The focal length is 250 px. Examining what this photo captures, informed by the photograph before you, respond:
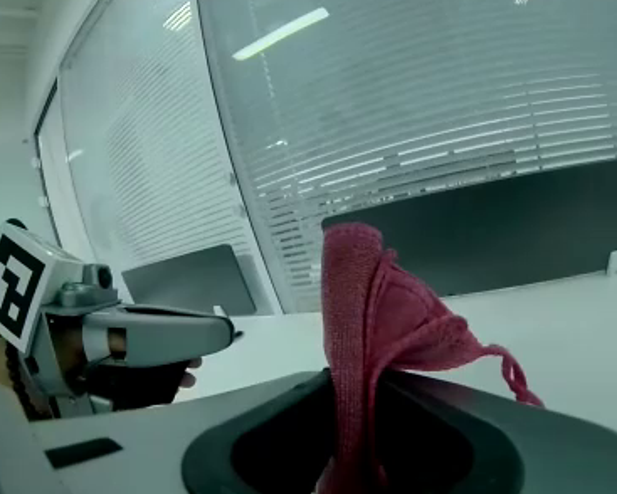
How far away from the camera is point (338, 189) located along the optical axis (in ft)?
1.958

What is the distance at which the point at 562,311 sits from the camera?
0.317m

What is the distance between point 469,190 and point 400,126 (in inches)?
7.92

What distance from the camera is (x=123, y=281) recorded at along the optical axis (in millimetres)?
1216

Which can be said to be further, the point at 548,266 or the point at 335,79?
the point at 335,79

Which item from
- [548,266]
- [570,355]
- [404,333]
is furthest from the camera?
[548,266]

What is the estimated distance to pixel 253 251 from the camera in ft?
2.428

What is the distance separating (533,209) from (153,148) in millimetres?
1132

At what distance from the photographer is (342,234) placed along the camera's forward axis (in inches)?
4.54

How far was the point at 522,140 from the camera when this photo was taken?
0.379m

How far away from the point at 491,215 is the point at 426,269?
182 millimetres

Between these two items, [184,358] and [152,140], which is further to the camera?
[152,140]

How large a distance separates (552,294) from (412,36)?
2.053ft

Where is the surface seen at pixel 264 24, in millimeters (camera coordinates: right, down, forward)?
(-137, -577, 546)

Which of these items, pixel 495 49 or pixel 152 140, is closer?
pixel 495 49

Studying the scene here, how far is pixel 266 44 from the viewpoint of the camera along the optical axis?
560mm

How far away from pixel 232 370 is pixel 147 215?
72.9cm

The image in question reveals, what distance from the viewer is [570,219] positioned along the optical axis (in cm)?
34.4

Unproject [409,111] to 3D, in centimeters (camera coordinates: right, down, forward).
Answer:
(20.5, -29.0, 47.0)

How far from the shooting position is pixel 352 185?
579mm

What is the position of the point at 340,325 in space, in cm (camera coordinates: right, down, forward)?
(1.3, 3.3, 10.3)

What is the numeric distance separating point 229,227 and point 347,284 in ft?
2.340

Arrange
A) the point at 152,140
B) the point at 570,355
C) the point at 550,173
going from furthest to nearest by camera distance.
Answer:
the point at 152,140
the point at 550,173
the point at 570,355
